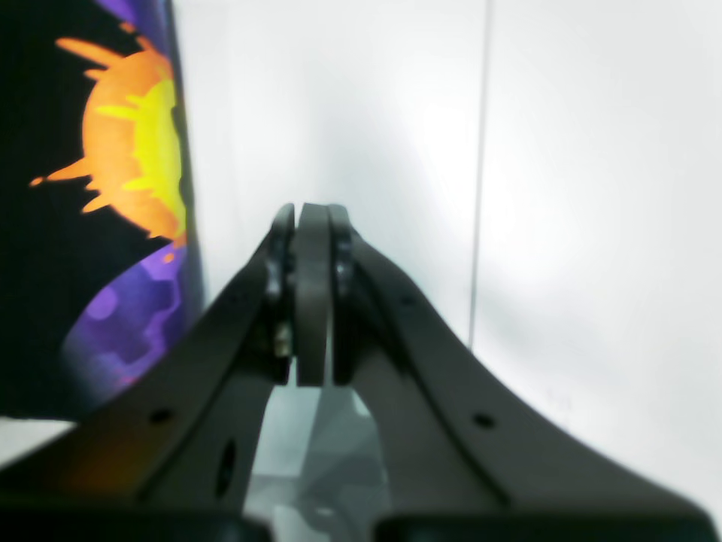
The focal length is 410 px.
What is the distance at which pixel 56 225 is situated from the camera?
0.170 m

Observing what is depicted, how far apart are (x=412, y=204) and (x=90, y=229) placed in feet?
0.460

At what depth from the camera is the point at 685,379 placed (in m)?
0.167

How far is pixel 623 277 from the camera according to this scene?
16.9 centimetres

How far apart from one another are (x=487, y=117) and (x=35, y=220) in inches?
7.95

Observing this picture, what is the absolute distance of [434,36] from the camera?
0.585 ft

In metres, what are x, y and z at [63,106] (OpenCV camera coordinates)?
(-0.129, -0.071, 0.165)

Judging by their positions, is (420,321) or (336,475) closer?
(420,321)

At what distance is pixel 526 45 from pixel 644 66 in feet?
0.143

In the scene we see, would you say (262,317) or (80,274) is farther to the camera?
(80,274)

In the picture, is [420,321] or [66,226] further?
[66,226]

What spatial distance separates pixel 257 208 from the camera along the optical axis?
0.619ft

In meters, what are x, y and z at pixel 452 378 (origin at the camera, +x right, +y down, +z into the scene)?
(0.014, 0.017, 0.067)

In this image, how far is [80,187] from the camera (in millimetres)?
167

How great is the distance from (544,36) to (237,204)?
0.480 feet

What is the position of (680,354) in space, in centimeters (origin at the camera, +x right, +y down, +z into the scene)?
(11.9, 3.1, 16.7)

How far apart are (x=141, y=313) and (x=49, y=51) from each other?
121 millimetres

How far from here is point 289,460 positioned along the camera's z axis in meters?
0.188

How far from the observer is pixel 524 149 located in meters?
0.174

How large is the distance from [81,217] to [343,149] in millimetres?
119

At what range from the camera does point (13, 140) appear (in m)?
0.170
